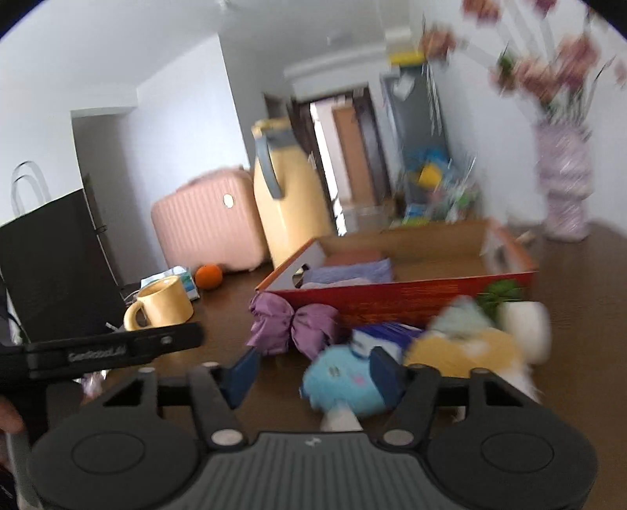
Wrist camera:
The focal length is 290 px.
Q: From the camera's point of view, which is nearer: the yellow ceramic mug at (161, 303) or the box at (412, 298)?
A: the box
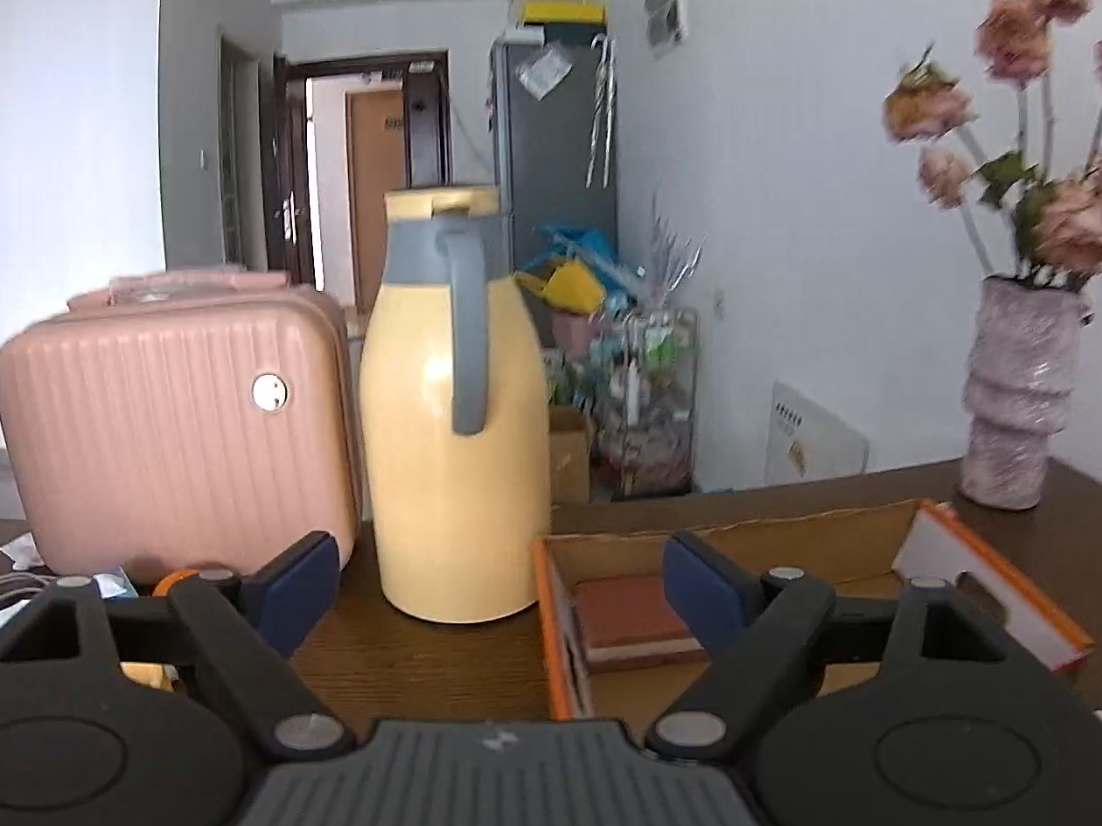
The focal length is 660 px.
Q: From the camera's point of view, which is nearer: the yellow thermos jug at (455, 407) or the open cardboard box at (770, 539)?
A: the yellow thermos jug
